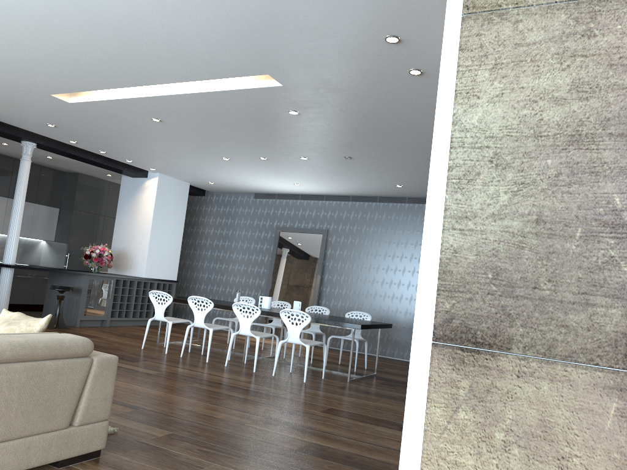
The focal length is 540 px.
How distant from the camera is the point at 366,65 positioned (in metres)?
4.51

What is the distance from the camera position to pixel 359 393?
607cm

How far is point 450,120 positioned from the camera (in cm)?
249

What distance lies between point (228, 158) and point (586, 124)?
7506 mm

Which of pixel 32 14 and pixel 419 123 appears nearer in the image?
pixel 32 14

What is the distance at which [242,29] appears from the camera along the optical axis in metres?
4.12

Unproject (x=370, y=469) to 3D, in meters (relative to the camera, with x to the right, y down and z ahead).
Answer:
(0.37, 1.51, 3.50)

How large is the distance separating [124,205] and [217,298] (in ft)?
9.06

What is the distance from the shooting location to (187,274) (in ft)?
40.3

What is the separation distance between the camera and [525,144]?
5.05 feet

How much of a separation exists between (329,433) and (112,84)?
412cm

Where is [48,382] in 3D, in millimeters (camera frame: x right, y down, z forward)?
(-1373, 765, 2809)

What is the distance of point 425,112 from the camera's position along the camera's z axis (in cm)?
550

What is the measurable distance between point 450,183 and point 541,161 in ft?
0.84

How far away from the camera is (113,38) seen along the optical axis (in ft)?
15.0

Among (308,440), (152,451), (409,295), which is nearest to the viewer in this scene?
(152,451)

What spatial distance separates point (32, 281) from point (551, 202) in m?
11.3

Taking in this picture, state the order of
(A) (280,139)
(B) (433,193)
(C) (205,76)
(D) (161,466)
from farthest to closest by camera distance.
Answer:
(A) (280,139) > (C) (205,76) > (D) (161,466) > (B) (433,193)

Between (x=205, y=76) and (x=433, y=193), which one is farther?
(x=205, y=76)

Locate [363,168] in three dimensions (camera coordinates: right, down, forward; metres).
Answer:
(0.76, -1.01, 8.27)

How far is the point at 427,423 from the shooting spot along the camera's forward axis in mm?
1556

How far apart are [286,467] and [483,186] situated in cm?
246

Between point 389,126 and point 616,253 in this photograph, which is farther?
point 389,126
